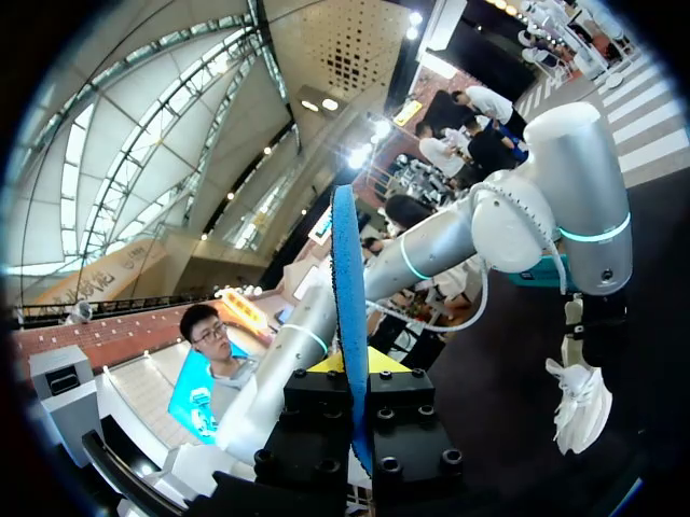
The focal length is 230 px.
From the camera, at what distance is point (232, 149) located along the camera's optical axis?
4249mm

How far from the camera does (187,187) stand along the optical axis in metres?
3.784

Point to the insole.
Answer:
(348,281)

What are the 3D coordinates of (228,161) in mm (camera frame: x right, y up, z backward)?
(-3166, 2491, -4358)

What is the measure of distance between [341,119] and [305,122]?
1.073 meters

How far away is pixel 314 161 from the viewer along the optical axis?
6.098 metres

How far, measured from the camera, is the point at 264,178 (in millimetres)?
5625

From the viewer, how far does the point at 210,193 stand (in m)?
4.434

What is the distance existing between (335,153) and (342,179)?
84.2 cm

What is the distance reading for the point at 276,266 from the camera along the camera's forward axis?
7.008m

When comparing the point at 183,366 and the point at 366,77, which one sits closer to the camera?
the point at 183,366

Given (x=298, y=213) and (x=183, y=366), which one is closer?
(x=183, y=366)

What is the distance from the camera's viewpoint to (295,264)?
6761 millimetres

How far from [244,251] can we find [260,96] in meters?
4.417

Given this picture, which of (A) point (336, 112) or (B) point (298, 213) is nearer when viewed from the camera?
(A) point (336, 112)

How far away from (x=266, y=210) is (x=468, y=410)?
680.9cm

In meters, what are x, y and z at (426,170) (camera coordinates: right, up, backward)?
(1.295, 1.851, -4.060)

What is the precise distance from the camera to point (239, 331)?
422.2cm
